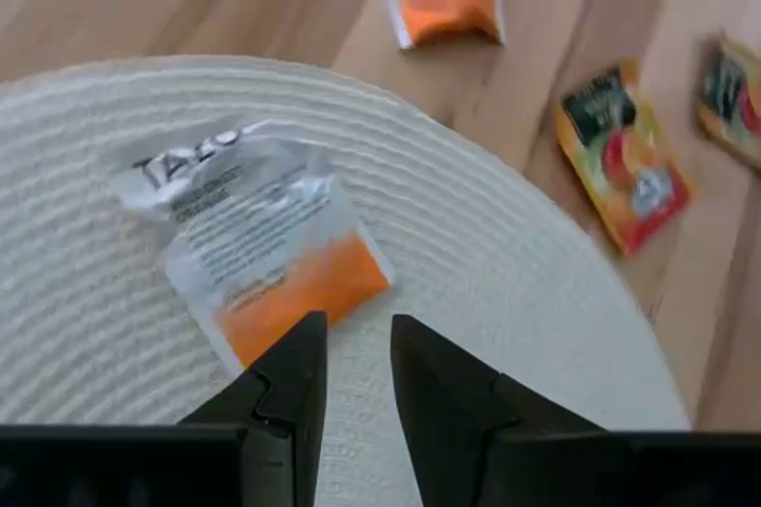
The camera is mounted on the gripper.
The gripper's remaining advance to be level with the white-and-orange tea sachet is 1.7 inches.
Along its own axes, the gripper should go toward the white-and-orange tea sachet by 1.2 inches to the left and 0.2 inches up.
